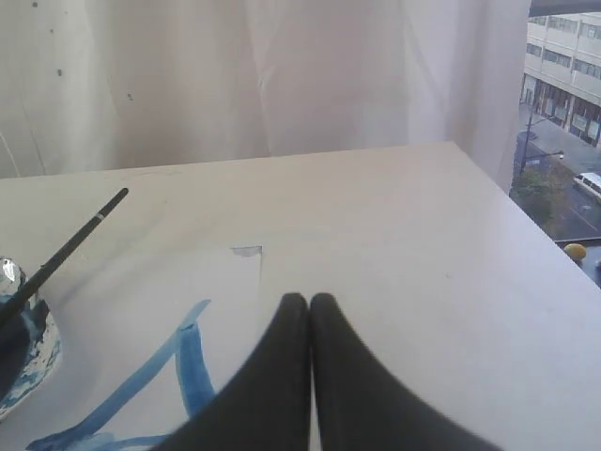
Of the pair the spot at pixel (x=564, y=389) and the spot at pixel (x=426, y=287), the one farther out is the spot at pixel (x=426, y=287).
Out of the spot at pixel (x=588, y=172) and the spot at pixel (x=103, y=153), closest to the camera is the spot at pixel (x=103, y=153).
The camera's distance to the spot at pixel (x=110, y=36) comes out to 738 mm.
